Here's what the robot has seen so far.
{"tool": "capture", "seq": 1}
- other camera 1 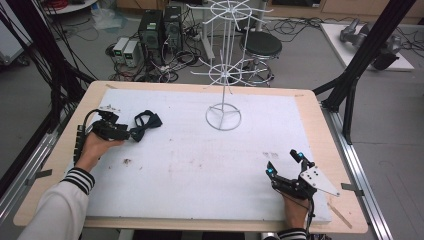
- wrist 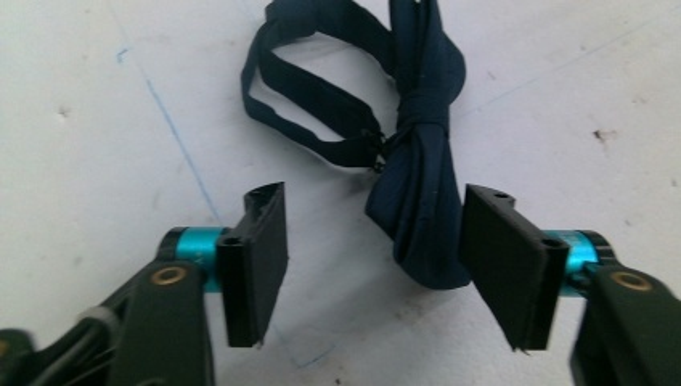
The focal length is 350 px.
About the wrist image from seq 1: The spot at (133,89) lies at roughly 142 mm from the camera.
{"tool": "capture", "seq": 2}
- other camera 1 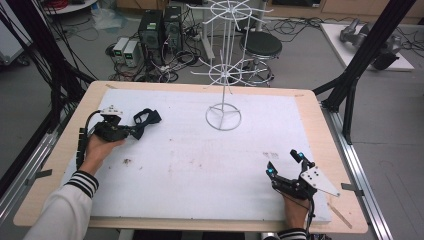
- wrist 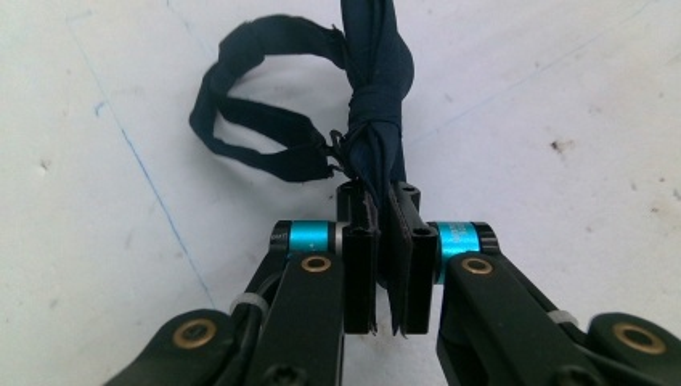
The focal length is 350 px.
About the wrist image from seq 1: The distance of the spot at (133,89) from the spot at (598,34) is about 244 mm.
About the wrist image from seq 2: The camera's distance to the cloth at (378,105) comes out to 116 mm.
